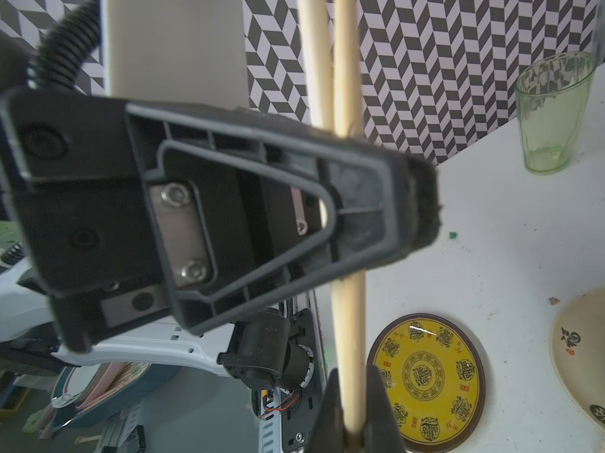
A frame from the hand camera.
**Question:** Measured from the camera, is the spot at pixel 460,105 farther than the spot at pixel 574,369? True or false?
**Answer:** true

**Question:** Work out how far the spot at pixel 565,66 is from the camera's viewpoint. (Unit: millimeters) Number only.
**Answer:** 309

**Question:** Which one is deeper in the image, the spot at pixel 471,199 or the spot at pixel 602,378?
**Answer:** spot at pixel 471,199

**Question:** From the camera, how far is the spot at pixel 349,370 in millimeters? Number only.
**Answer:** 61

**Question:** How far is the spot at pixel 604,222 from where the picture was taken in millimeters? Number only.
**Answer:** 277

